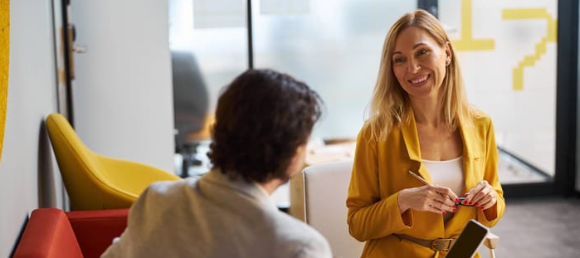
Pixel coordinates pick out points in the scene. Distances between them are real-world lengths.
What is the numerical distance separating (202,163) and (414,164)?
10.5 ft

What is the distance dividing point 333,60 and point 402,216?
307 cm

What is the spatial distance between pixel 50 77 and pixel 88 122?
0.99 metres

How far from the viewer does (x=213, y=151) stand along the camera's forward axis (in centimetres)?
140

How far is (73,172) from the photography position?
10.2 ft

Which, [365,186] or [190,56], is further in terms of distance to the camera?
[190,56]

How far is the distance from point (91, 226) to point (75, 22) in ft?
7.15

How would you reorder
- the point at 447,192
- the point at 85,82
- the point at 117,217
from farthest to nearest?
the point at 85,82, the point at 117,217, the point at 447,192

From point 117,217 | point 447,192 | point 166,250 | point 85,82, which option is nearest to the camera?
point 166,250

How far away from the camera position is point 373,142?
2.39 m

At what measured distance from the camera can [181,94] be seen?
204 inches

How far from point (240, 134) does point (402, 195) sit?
102 centimetres

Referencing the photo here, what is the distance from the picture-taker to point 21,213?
2.53 metres

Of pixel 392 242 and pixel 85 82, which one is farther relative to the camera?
pixel 85 82

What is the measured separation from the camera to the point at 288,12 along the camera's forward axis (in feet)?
16.8

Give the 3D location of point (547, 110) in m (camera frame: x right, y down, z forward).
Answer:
(1.88, -0.13, 5.53)

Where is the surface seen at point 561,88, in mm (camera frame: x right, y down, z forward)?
(1964, -294, 5484)

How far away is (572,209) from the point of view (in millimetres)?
5351

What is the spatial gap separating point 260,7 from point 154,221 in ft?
12.7

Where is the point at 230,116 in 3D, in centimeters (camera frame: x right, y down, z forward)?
(-11, -2, 135)

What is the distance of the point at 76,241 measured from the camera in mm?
2578

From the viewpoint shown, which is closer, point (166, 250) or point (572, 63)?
point (166, 250)

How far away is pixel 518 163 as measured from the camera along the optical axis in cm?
564
